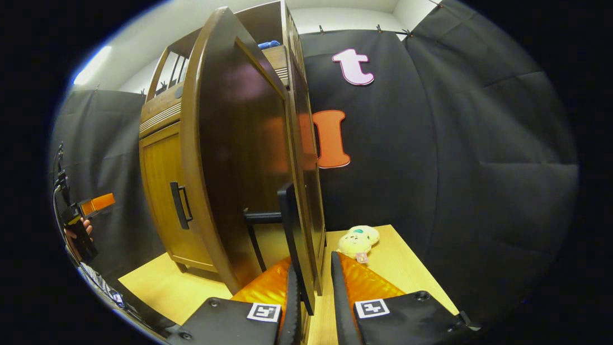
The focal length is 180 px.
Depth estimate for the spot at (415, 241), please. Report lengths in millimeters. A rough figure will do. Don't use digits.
Eight hundred twenty-seven millimetres

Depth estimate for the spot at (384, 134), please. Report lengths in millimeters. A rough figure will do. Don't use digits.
Eight hundred twenty-two millimetres

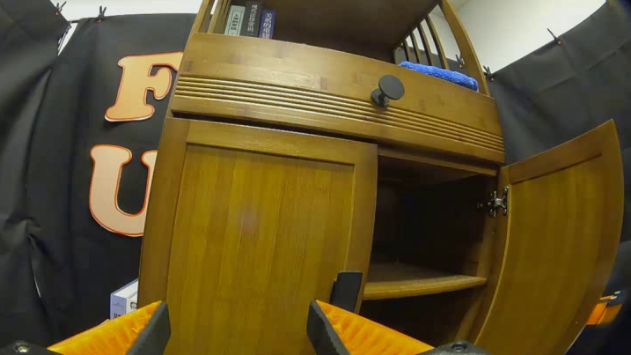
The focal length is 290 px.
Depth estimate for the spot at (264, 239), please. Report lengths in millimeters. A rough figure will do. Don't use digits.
Three hundred eight millimetres

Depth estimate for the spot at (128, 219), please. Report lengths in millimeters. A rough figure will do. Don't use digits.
Seven hundred forty millimetres

